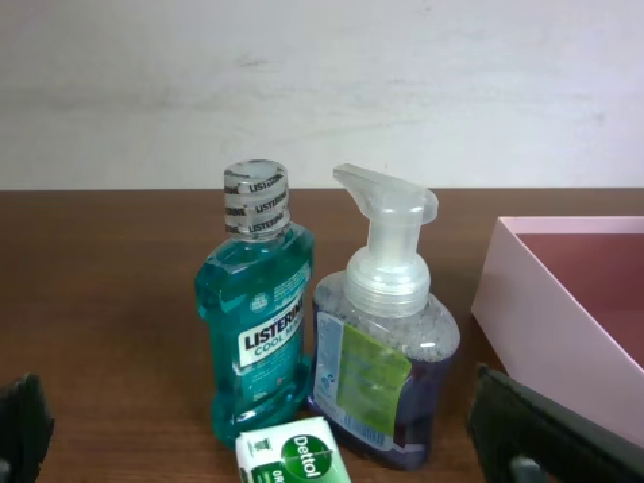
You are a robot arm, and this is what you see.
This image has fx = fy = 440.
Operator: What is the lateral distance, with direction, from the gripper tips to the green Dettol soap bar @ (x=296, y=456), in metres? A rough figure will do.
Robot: right 0.02
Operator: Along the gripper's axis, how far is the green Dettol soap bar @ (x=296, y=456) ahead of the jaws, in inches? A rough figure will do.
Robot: 4
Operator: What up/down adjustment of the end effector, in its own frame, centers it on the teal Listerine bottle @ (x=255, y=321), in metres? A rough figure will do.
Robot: down 0.06
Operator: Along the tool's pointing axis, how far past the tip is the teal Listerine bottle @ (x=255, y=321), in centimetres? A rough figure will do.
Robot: 11
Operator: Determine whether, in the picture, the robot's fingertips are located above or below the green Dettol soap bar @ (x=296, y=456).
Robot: above
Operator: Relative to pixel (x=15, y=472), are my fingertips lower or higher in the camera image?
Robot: higher
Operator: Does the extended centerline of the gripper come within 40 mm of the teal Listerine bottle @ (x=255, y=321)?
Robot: no
